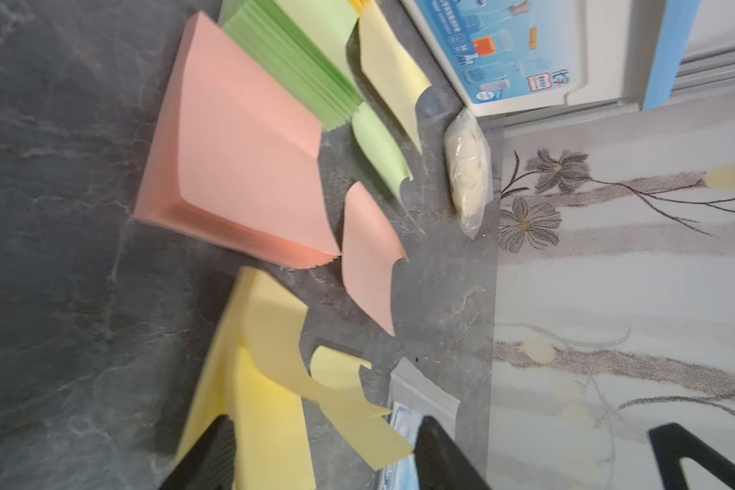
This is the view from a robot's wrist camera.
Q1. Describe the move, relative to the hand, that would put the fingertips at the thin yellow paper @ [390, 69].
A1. 5.5 centimetres right, 8.3 centimetres up, 22.8 centimetres forward

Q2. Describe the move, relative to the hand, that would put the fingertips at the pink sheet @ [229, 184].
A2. 3.2 centimetres left, 5.2 centimetres up, 5.3 centimetres forward

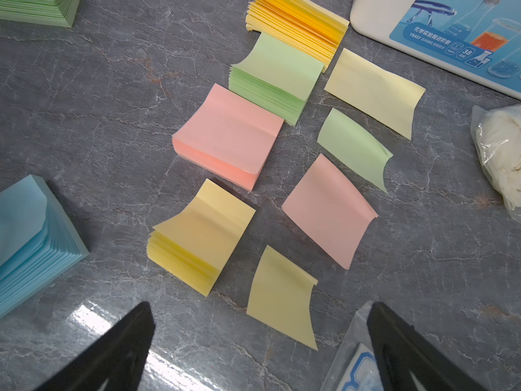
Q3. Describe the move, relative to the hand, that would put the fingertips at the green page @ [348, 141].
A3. 9.0 centimetres right, 2.7 centimetres up, 16.3 centimetres forward

